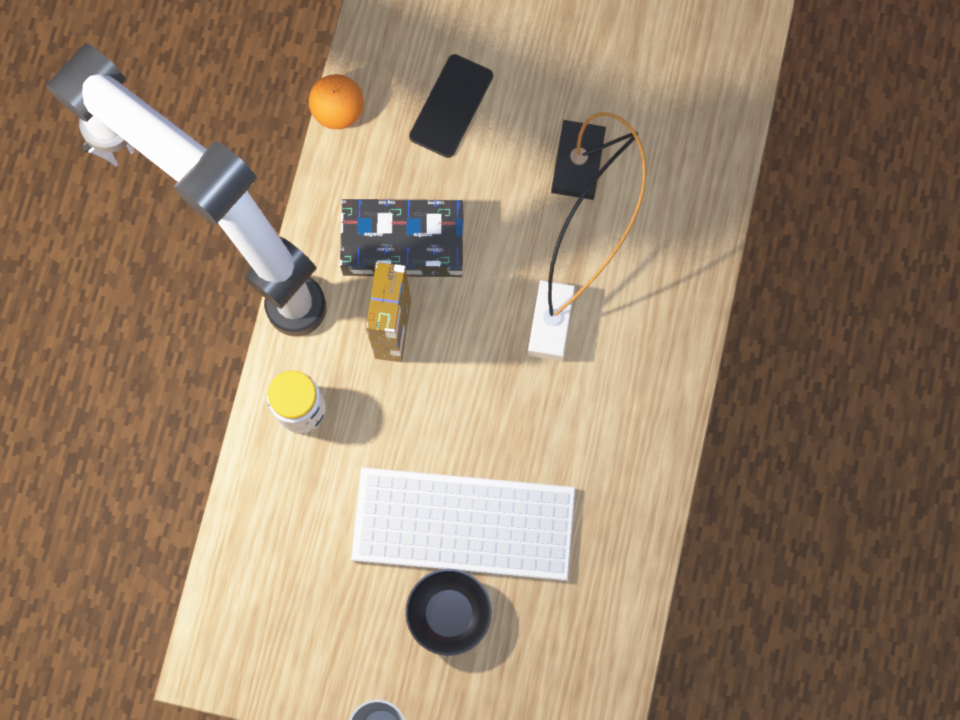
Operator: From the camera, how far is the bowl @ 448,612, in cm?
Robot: about 220 centimeters
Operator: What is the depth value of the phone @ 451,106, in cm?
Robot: about 236 centimeters
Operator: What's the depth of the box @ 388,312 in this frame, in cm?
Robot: about 210 centimeters
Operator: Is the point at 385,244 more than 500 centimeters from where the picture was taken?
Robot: no
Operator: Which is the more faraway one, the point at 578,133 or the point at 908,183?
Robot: the point at 908,183
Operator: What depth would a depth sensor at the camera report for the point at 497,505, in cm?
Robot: about 222 centimeters
